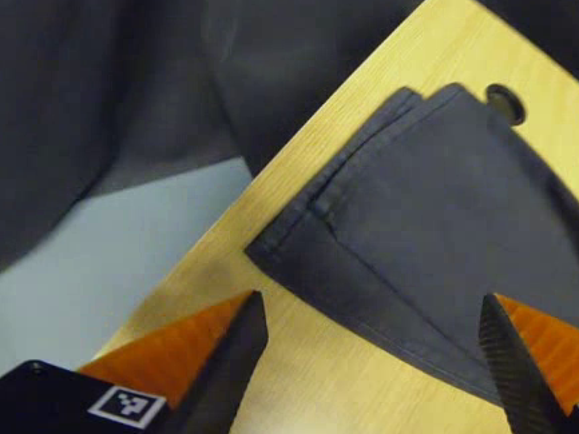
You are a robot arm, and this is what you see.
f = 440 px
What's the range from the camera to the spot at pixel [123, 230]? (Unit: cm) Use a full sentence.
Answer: The spot at pixel [123, 230] sits 109.2 centimetres from the camera.
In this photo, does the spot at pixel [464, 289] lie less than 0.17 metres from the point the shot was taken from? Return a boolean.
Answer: false
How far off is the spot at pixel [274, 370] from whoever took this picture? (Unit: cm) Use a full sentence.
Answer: Along the camera's viewing axis, the spot at pixel [274, 370] is 26.7 centimetres out.
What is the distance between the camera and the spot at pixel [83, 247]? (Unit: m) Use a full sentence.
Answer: From where the picture was taken, the spot at pixel [83, 247] is about 1.053 metres away.
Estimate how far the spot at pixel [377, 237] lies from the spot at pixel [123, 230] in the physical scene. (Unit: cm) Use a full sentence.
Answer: From the spot at pixel [123, 230] to the spot at pixel [377, 237] it is 92.9 centimetres.
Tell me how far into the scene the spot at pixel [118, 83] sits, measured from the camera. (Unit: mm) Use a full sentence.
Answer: The camera is separated from the spot at pixel [118, 83] by 667 millimetres.
